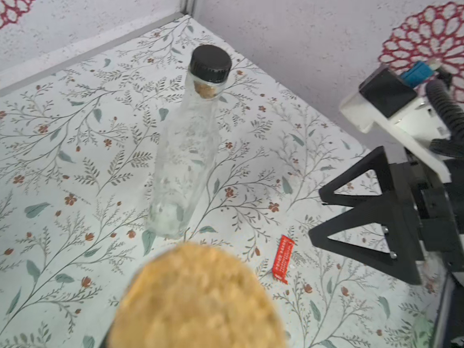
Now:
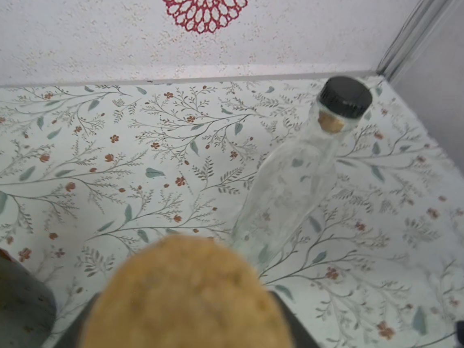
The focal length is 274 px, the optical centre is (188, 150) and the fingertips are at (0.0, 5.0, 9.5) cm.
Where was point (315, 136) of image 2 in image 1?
[198, 104]
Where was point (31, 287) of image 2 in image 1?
out of view
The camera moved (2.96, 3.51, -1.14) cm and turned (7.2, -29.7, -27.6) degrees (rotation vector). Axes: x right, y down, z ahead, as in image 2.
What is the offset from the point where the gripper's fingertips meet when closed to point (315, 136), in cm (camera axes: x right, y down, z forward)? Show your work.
In image 1: (198, 104)
Lens distortion: small
With the camera's turn undone = (198, 104) rotated by (-7.2, 29.7, 27.6) degrees = (367, 183)
Disparity in x = 367 − 315 = 52 px
Pixels from centre = 367 − 188 = 179 px
Depth = (focal length × move right − pixels from centre × move ahead) / disparity = (274 × 2.96 − 179 × (-1.14)) / 52 = (811.04 − (-204.06)) / 52 = 1015.1 / 52 = 19.5 cm
Right of the camera = (x − centre x) × depth / focal length = (315 − 188) × 19.5 / 274 = 9.0 cm
Down from the camera = (y − centre y) × depth / focal length = (136 − 150) × 19.5 / 274 = -1.0 cm
Offset = (right, down, depth) − fingertips = (9.0, -1.0, 19.5) − (0.0, 5.0, 9.5) = (9.0, -6.0, 10.0) cm
Between the fingers? no
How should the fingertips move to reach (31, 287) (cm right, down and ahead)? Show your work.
In image 1: out of view, so can't triangulate
Depth by eye ≈ 27.0 cm
Right of the camera ≈ -15.4 cm
Down from the camera ≈ 12.7 cm
Offset = (right, down, depth) − fingertips = (-15.4, 12.7, 27.0) − (0.0, 5.0, 9.5) = (-15.4, 7.7, 17.5) cm
Between the fingers? no
